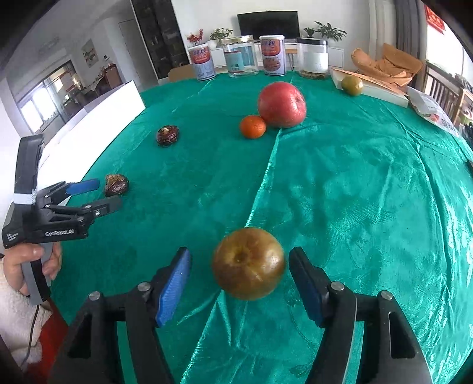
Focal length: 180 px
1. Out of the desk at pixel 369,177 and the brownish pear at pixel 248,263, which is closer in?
The brownish pear, I think.
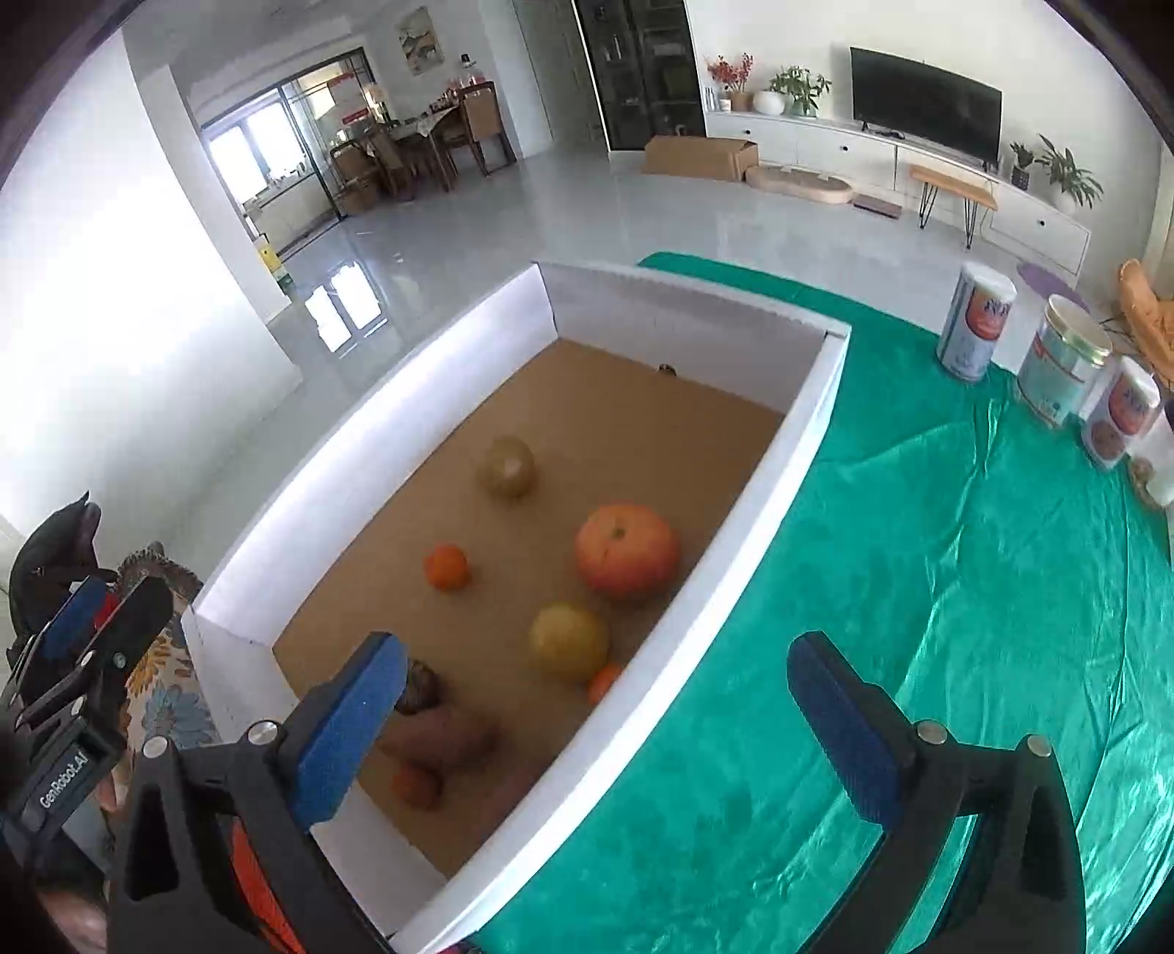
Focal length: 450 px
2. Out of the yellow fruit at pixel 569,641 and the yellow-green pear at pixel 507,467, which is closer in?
The yellow fruit, I think.
